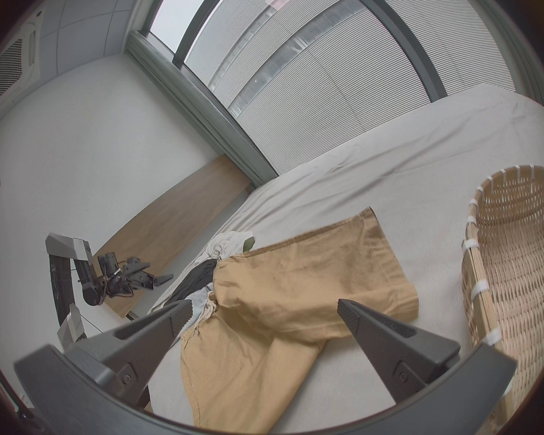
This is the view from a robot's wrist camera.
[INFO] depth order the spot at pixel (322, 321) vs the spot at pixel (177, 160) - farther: the spot at pixel (177, 160)
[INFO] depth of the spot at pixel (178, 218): 100 centimetres
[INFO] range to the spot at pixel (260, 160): 134 centimetres
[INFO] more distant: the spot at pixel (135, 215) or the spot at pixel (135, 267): the spot at pixel (135, 215)
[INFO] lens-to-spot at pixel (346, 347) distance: 14 centimetres
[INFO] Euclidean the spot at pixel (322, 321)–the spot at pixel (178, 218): 111 centimetres
